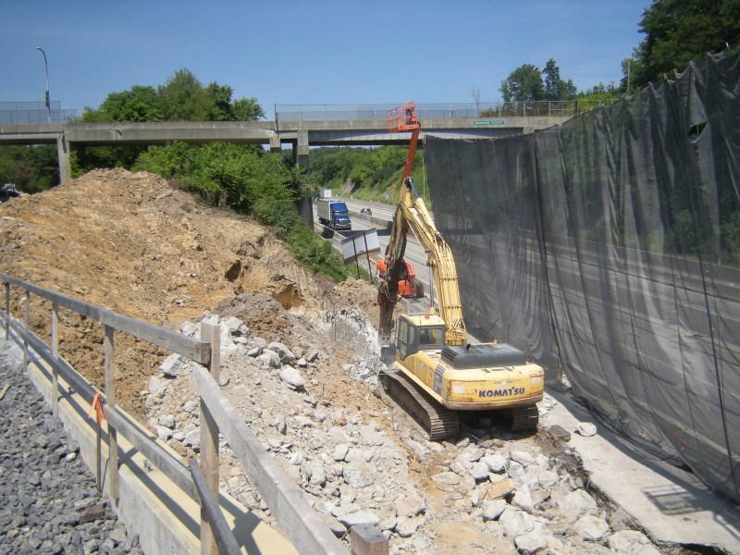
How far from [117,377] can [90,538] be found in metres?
6.57

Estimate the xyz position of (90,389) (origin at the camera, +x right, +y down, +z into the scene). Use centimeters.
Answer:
(-215, 86, 499)

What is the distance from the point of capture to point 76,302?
4.98 metres

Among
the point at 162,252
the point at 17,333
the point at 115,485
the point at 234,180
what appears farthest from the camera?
the point at 234,180

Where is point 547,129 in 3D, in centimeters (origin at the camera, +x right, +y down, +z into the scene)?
(389, -324, 1427)

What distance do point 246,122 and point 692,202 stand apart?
108 ft

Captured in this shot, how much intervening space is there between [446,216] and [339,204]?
104 feet

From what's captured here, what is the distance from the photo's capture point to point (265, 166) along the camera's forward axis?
30.1 metres

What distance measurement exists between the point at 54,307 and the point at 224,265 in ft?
40.2

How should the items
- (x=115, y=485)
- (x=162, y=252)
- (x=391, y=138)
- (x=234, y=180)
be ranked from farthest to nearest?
(x=391, y=138)
(x=234, y=180)
(x=162, y=252)
(x=115, y=485)

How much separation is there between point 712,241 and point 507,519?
4809mm

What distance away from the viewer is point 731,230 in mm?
8641

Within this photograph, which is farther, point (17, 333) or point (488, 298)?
point (488, 298)

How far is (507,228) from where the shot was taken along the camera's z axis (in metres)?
16.4

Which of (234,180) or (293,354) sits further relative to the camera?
(234,180)

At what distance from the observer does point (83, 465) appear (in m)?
5.16

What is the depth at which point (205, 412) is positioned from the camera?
3.05 m

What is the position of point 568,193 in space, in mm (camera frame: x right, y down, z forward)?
(4100, -1730, 13430)

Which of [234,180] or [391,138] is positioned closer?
[234,180]

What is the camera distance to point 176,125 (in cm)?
3800

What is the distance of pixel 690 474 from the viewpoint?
10.0m

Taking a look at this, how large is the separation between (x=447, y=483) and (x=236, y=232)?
12393 millimetres

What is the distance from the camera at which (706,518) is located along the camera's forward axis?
8.80 m
